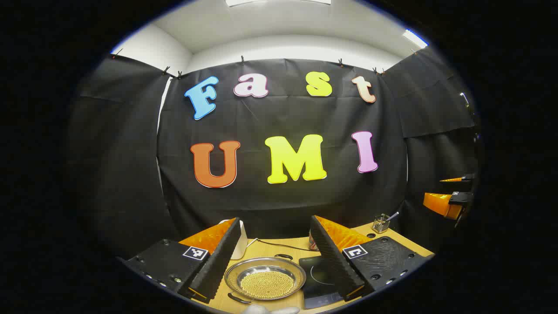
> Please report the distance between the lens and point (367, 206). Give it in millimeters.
Approximately 729 mm.
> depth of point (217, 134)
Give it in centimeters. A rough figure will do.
Approximately 72 cm.
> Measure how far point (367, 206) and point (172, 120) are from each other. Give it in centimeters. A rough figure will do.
Approximately 144 cm.
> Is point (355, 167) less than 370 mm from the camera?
No.
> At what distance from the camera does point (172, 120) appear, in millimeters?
Approximately 708 mm.
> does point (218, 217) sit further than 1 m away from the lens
No.
